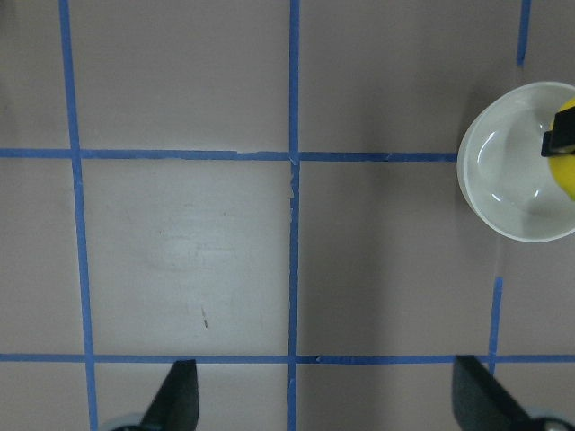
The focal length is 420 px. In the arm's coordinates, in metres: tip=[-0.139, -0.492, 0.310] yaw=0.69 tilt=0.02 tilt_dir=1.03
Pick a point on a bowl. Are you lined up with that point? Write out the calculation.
Bowl: pixel (508, 184)
Where the gripper would land: (296, 239)
Error right in the picture ~ 0.236 m
Error up in the picture ~ 0.057 m
Picture right, in the arm's axes = (cos(yaw), sin(yaw)) = (cos(0.69), sin(0.69)) = (0.771, 0.637)
Picture up, in the arm's axes = (-sin(yaw), cos(yaw)) = (-0.637, 0.771)
Move = error right * picture right + error up * picture up = 0.236 * (0.771, 0.637) + 0.057 * (-0.637, 0.771) = (0.146, 0.194) m
Target = tip + move = (-0.139, -0.492) + (0.146, 0.194) = (0.007, -0.298) m
Length of the move = sqrt(0.146**2 + 0.194**2) = 0.243 m
Lined up (within 0.02 m)? 0.243 >= 0.02, so no
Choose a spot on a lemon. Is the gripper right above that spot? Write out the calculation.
Lemon: pixel (558, 166)
Where the gripper would land: (296, 239)
Error right in the picture ~ 0.220 m
Error up in the picture ~ 0.075 m
Picture right, in the arm's axes = (cos(yaw), sin(yaw)) = (cos(0.69), sin(0.69)) = (0.771, 0.637)
Picture up, in the arm's axes = (-sin(yaw), cos(yaw)) = (-0.637, 0.771)
Move = error right * picture right + error up * picture up = 0.220 * (0.771, 0.637) + 0.075 * (-0.637, 0.771) = (0.122, 0.198) m
Target = tip + move = (-0.139, -0.492) + (0.122, 0.198) = (-0.017, -0.294) m
Length of the move = sqrt(0.122**2 + 0.198**2) = 0.233 m
Lined up (within 0.02 m)? 0.233 >= 0.02, so no
